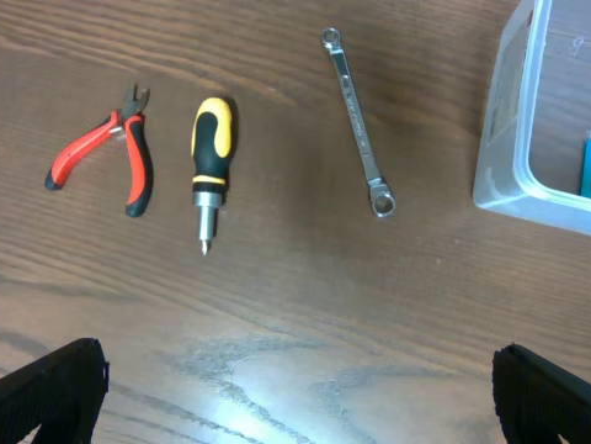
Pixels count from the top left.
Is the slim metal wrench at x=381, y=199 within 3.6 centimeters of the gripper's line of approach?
no
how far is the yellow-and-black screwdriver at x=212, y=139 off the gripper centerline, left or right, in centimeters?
7 centimeters left or so.
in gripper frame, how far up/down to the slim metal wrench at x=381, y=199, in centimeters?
Shift 5 centimeters down.
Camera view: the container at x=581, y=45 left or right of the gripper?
I'd say right.
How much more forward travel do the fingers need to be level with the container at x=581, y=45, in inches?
Around 12 inches to go.
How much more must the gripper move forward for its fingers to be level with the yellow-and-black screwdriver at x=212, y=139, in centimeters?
The yellow-and-black screwdriver at x=212, y=139 is 23 centimeters ahead.
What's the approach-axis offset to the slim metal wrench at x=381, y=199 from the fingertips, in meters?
Around 0.22 meters to go.
